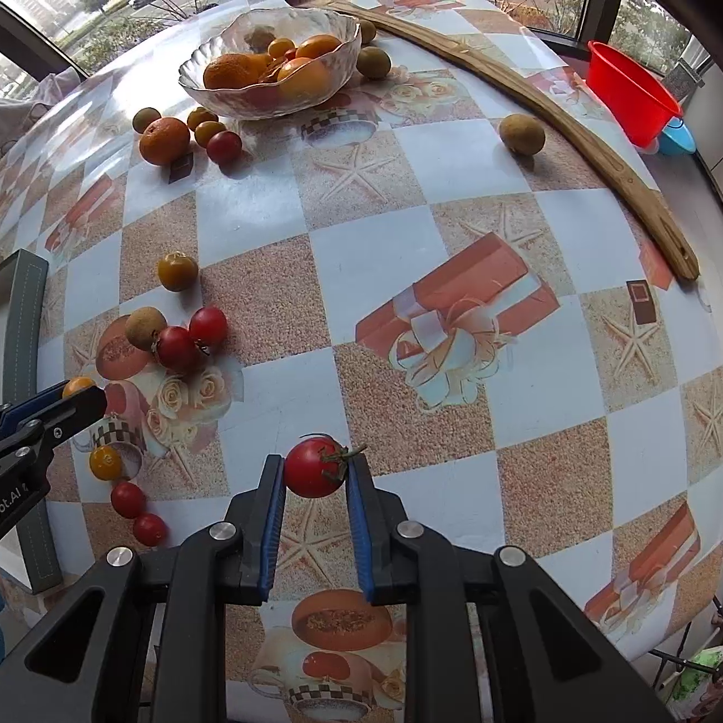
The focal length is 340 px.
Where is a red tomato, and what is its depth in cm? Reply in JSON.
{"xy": [314, 466], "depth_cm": 10.6}
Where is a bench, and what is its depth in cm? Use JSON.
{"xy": [267, 201], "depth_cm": 17.6}
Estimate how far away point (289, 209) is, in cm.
17.2
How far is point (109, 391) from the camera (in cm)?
19.1
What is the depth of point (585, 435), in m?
0.13
